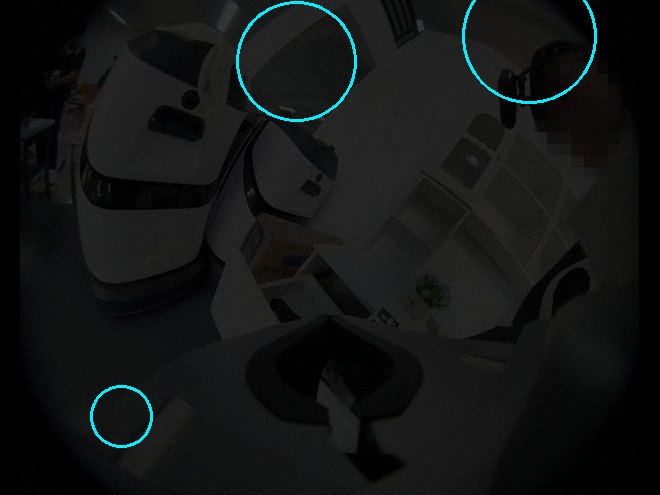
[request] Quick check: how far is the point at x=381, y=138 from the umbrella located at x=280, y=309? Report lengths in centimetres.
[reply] Approx. 127.8 cm.
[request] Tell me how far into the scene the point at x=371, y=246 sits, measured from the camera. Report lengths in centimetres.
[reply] Approx. 90.1 cm.
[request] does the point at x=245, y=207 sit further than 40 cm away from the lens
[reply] Yes.
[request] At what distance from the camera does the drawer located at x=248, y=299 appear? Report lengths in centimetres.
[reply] Approx. 20.0 cm.
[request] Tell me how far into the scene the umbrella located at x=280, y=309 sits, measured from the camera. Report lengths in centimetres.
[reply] Approx. 36.8 cm.
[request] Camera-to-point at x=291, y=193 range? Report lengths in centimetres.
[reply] Approx. 70.9 cm.
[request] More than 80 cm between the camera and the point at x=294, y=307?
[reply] No.
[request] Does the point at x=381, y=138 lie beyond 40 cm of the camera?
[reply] Yes.
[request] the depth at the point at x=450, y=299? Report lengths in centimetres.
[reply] Approx. 43.0 cm.
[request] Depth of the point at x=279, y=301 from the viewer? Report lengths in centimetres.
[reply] Approx. 39.0 cm.
